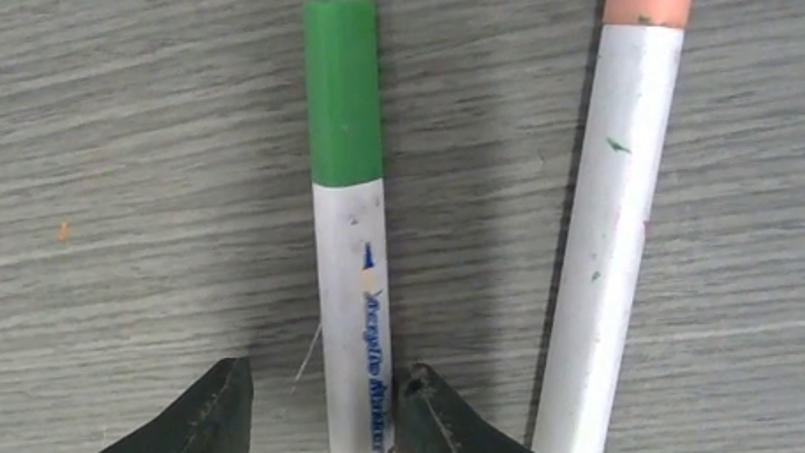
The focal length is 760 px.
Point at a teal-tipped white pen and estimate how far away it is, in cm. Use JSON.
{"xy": [340, 16], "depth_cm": 12.2}
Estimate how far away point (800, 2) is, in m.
0.121
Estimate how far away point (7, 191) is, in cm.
14.9
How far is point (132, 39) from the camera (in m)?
0.137
